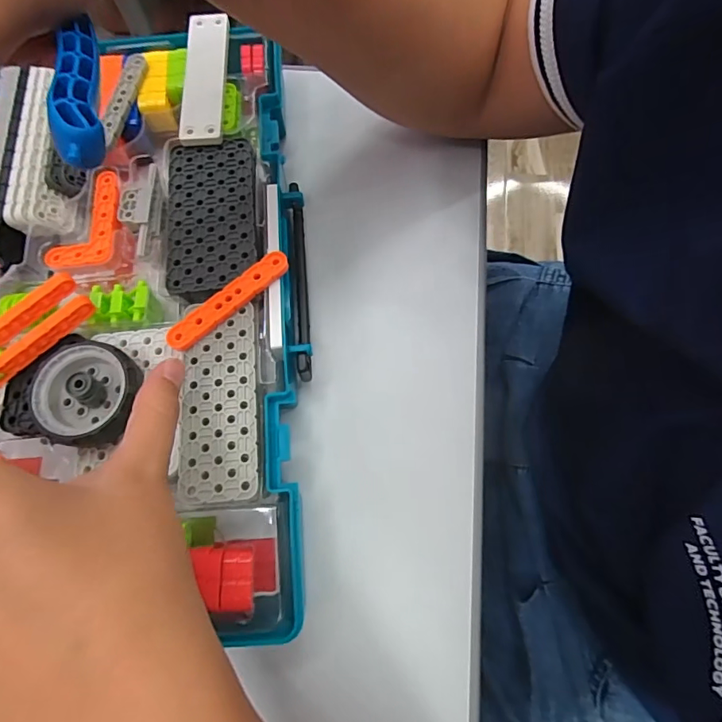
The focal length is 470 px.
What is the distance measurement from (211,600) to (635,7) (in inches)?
11.80

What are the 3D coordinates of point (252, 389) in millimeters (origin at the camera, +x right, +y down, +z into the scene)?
(-54, 14, 235)

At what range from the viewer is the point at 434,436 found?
27.2cm

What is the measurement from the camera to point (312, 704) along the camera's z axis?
0.233 meters

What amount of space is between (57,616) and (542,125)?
0.320m

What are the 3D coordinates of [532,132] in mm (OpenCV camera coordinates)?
(105, -141, 288)

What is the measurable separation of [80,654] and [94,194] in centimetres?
24.1

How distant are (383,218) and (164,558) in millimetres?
238

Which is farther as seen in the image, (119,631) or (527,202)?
(527,202)

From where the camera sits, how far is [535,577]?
37.9 centimetres

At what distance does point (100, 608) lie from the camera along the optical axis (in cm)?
13.5

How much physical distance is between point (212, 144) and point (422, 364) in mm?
184

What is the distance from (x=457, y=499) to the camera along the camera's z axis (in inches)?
10.47

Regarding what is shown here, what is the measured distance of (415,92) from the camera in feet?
0.843

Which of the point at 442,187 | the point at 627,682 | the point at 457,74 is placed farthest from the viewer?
the point at 627,682

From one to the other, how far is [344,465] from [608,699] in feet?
0.921

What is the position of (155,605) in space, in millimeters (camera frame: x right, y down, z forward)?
(-62, 73, 143)

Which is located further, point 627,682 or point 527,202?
point 527,202

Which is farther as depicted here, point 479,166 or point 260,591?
point 479,166

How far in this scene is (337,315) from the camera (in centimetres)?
29.1

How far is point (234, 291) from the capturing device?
24.4 centimetres

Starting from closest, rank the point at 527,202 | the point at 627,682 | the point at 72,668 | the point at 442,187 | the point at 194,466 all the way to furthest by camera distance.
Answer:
the point at 72,668 < the point at 194,466 < the point at 442,187 < the point at 627,682 < the point at 527,202

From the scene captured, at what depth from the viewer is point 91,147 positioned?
11.6cm
